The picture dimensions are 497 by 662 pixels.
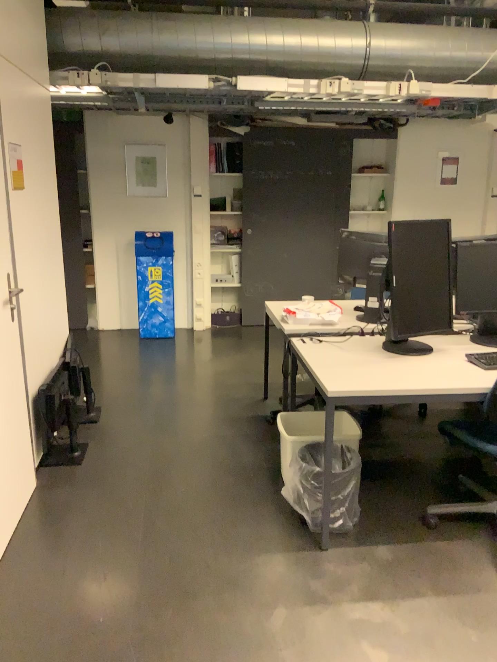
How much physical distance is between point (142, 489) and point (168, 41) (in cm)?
290

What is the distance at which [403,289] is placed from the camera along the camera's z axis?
2.60 meters

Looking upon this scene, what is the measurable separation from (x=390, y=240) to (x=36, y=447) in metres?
2.05

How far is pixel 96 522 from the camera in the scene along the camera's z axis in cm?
255

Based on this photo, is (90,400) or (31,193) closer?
(31,193)

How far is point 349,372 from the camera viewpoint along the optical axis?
2457mm

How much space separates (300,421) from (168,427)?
1.06 meters

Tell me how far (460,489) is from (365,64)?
2926mm

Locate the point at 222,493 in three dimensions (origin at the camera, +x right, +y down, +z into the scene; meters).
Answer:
(-0.13, 0.87, 2.81)

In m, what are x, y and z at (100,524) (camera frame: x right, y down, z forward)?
(-0.67, 0.93, 2.53)

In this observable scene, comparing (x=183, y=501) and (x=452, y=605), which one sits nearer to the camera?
(x=452, y=605)

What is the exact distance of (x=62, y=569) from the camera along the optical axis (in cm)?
223

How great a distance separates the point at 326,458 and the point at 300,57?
9.19 feet

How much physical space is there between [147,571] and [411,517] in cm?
125

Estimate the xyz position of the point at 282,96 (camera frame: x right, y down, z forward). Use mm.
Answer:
(253, -1667, 4020)

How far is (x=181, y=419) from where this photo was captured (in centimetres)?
373

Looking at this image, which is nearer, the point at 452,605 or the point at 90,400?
the point at 452,605

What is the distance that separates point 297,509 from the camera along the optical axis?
8.40 feet

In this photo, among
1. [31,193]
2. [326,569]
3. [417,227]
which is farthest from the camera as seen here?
[31,193]

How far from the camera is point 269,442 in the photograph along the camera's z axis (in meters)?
3.41

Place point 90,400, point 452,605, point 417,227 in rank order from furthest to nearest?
1. point 90,400
2. point 417,227
3. point 452,605

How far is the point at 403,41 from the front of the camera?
3920mm

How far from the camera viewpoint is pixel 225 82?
152 inches
